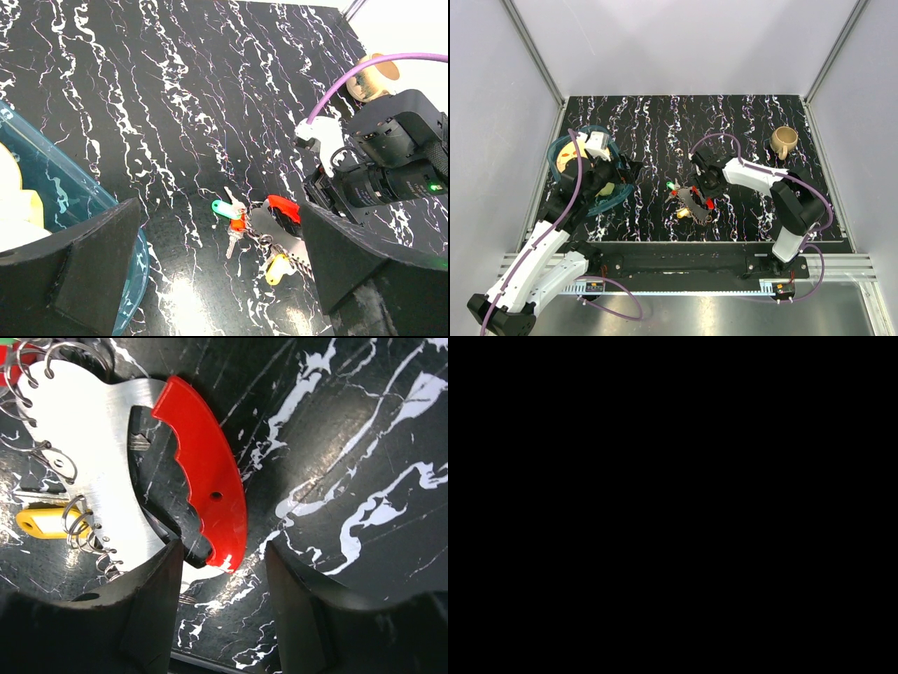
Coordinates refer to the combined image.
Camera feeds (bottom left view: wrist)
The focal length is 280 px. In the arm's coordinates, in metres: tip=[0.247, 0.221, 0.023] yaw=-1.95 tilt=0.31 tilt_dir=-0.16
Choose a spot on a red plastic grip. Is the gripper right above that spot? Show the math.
Red plastic grip: at (206, 478)
Going straight down, the gripper lands at: (224, 533)
Gap right in the picture ≈ -0.009 m
Gap up in the picture ≈ 0.035 m
Picture right, in the arm's axes = (cos(yaw), sin(yaw)) = (cos(-1.95), sin(-1.95)) = (-0.370, -0.929)
Picture up, in the arm's axes = (-sin(yaw), cos(yaw)) = (0.929, -0.370)
Move = gap right × picture right + gap up × picture up = -0.009 × (-0.370, -0.929) + 0.035 × (0.929, -0.370) = (0.036, -0.005) m
Goal = tip + move = (0.247, 0.221) + (0.036, -0.005) = (0.283, 0.216) m
Distance to move = √(0.036² + (-0.005)²) = 0.036 m
Lined up (within 0.02 m)? 0.036 ≥ 0.02, so no
